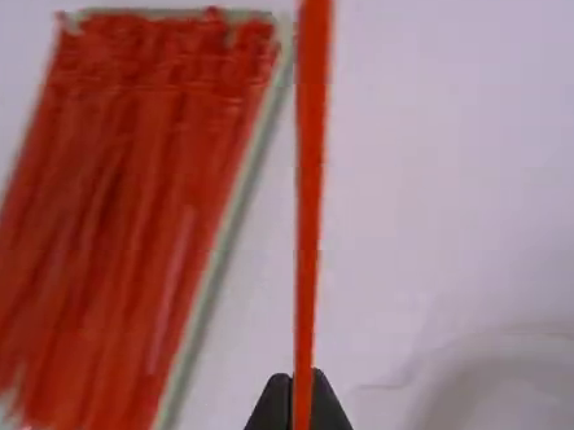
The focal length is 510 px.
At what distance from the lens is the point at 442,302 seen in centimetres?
24.2

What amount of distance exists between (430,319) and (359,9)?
186 mm

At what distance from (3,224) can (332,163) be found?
32.0 centimetres

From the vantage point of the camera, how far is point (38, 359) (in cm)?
38.4

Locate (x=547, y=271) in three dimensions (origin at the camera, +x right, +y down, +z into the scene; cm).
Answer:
(11.4, 2.5, 22.0)

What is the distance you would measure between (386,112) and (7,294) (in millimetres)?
344

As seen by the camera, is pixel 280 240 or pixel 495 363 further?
pixel 280 240

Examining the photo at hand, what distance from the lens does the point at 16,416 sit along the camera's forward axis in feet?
1.279

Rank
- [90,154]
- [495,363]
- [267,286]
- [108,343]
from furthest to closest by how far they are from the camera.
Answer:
[90,154]
[108,343]
[267,286]
[495,363]

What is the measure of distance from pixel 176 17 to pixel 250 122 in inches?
4.92

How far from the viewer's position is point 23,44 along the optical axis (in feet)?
1.689

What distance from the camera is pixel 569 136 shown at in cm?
22.7

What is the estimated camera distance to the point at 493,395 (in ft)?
0.710

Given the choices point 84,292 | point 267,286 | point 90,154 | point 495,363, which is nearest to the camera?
point 495,363

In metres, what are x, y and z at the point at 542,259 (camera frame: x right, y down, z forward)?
(0.113, 0.020, 0.223)

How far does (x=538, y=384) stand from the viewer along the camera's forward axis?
0.207 meters

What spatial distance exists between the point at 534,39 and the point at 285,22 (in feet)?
0.487

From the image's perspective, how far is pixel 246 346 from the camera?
11.67 inches

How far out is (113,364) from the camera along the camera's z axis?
1.110 ft

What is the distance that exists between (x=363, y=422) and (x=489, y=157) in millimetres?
144

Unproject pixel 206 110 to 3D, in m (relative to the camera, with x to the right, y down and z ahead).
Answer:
(-0.053, -0.068, 0.334)

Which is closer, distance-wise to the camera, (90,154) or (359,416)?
(359,416)

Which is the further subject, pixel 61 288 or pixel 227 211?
pixel 61 288
